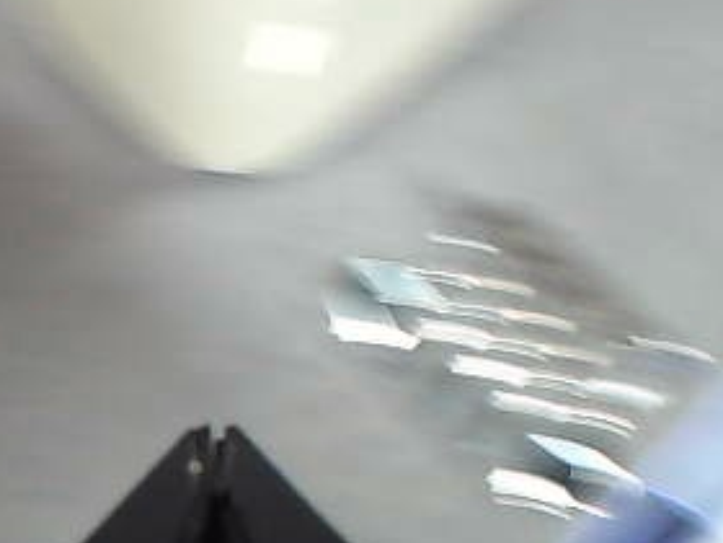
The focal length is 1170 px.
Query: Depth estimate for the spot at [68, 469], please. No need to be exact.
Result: About 42 cm from the camera.
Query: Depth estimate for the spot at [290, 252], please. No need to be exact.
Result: About 46 cm from the camera.
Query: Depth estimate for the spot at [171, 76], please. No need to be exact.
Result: About 37 cm from the camera.
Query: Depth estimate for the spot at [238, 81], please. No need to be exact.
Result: About 36 cm from the camera.
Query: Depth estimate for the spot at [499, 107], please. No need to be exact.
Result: About 49 cm from the camera.
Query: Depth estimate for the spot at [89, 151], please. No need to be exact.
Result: About 46 cm from the camera.
